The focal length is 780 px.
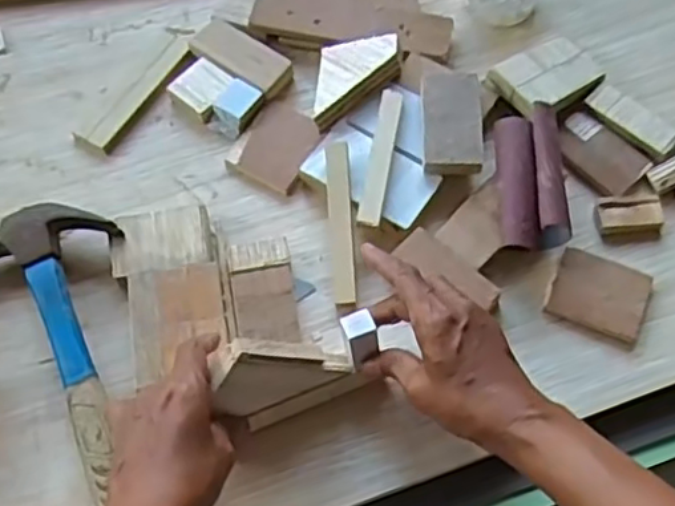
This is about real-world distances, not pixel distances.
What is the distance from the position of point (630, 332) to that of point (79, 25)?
488mm

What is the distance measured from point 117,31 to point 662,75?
0.44m

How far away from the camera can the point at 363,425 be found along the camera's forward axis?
0.51 metres

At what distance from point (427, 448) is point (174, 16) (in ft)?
1.31

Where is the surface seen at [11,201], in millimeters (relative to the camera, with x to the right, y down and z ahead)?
(-240, -38, 576)

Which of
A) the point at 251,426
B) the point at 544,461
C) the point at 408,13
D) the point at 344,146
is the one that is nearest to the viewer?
the point at 544,461

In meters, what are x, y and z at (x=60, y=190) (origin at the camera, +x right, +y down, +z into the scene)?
(-0.204, -0.046, 0.577)

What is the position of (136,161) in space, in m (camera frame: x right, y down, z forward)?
(-0.152, -0.069, 0.591)

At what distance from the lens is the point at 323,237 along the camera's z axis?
554 mm

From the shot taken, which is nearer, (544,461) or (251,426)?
(544,461)

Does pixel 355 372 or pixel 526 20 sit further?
pixel 526 20

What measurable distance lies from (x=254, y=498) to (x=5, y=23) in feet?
1.43

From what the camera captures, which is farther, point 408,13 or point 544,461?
point 408,13

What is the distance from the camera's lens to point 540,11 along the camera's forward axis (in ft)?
2.07

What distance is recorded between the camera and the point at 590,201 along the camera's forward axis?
559mm

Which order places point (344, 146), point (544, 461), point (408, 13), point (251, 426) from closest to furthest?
point (544, 461)
point (251, 426)
point (344, 146)
point (408, 13)

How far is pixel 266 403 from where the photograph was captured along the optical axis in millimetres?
482

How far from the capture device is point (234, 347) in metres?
0.45

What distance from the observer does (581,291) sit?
526mm

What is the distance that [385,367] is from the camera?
475 mm

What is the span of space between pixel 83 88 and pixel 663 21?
46.7cm

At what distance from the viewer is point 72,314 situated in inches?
20.47
